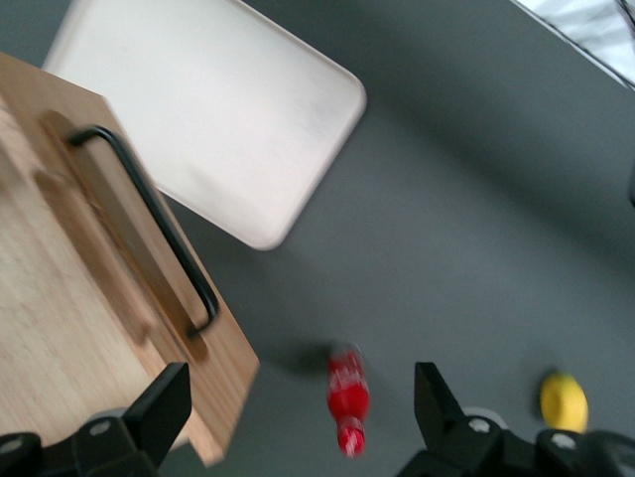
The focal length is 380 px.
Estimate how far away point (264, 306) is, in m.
0.56
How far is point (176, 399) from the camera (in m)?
0.13
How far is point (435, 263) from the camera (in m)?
0.55
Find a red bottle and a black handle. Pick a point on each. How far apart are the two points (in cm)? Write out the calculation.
Red bottle: at (347, 397), depth ≈ 44.5 cm
Black handle: at (77, 138), depth ≈ 25.6 cm
Gap in the image plane ≈ 32.0 cm
Depth gap = 44.5 − 25.6 = 18.9 cm
Total distance = √(gap in the image plane² + depth gap²) = √(32.0² + 18.9²) = 37.2 cm
